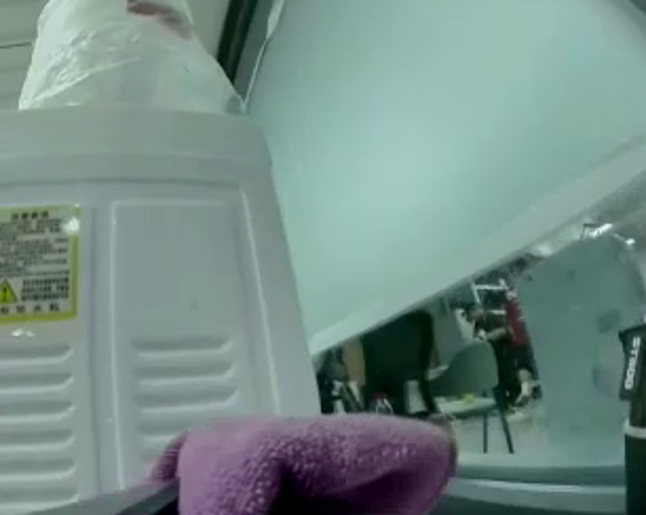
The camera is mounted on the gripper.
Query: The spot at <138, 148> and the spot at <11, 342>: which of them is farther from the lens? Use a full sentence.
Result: Between the spot at <138, 148> and the spot at <11, 342>, the object deeper in the scene is the spot at <138, 148>.
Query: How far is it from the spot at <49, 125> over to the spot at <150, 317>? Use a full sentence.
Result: Between the spot at <49, 125> and the spot at <150, 317>, the distance is 6.0in.
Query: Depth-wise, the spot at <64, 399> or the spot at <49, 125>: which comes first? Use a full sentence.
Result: Checking the spot at <64, 399> against the spot at <49, 125>, the one with less depth is the spot at <64, 399>.
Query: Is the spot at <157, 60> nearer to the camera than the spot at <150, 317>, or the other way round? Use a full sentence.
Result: Of the two, the spot at <150, 317> and the spot at <157, 60>, the one nearest the camera is the spot at <150, 317>.
